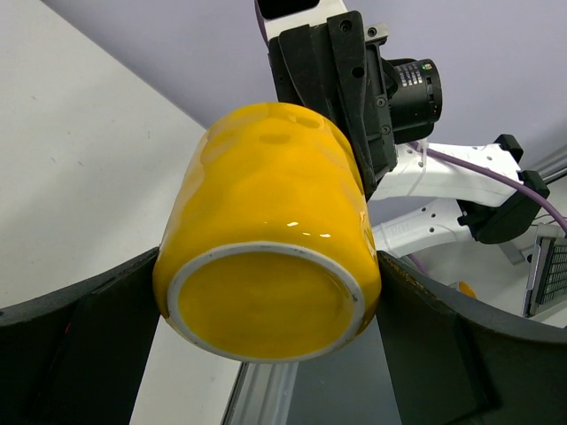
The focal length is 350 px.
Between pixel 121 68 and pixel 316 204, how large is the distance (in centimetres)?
74.3

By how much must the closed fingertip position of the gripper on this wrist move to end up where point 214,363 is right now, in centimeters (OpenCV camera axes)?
(-9.3, 20.0, 35.7)

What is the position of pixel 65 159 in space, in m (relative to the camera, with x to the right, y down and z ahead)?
(-0.331, -0.084, 0.524)

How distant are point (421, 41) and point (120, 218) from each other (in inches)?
23.15

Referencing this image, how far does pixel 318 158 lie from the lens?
12.5cm

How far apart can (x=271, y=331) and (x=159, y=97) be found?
2.338ft

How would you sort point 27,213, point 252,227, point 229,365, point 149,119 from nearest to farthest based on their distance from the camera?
point 252,227, point 27,213, point 229,365, point 149,119

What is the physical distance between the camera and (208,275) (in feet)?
0.351

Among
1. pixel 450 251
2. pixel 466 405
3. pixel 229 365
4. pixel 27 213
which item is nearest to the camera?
pixel 466 405

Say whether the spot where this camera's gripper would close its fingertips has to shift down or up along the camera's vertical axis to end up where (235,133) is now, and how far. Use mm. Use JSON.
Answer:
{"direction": "up", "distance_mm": 50}

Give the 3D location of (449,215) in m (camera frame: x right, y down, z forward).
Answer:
(0.234, 0.001, 0.482)

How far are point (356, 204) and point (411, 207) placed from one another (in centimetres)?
77.7

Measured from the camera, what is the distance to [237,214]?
10.1 centimetres

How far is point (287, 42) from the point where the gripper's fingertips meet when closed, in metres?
0.139

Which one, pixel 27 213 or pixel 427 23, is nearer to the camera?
pixel 27 213

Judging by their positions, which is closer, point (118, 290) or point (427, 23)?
point (118, 290)

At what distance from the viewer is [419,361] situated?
0.095 meters

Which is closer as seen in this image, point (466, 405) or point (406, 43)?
point (466, 405)

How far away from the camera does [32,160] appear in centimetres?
49.3

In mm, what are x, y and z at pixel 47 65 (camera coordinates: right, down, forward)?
(-404, -256, 590)

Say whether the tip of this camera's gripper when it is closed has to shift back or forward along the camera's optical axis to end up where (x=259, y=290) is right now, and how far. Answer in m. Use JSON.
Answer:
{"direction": "back", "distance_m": 0.038}

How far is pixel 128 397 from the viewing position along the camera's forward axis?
0.366 ft

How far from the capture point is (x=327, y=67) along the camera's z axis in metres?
0.207

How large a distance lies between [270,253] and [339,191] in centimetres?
3.3

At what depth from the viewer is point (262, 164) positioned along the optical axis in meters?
0.117

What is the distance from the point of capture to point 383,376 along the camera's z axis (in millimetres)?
699

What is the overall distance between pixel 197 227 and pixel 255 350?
0.178 ft
